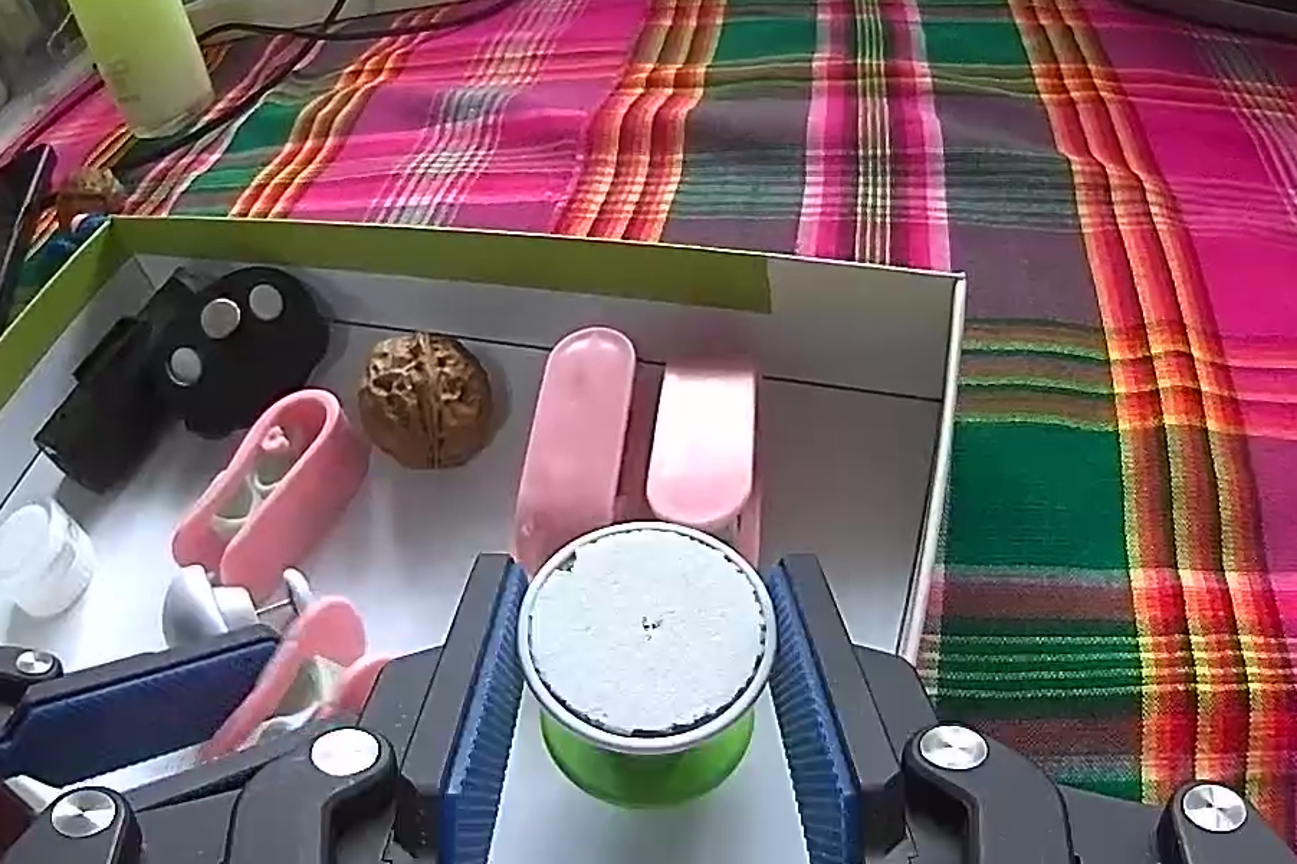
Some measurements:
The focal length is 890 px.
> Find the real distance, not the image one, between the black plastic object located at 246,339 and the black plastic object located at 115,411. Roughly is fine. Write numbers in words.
four centimetres
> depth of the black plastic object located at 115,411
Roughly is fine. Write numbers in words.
twenty centimetres
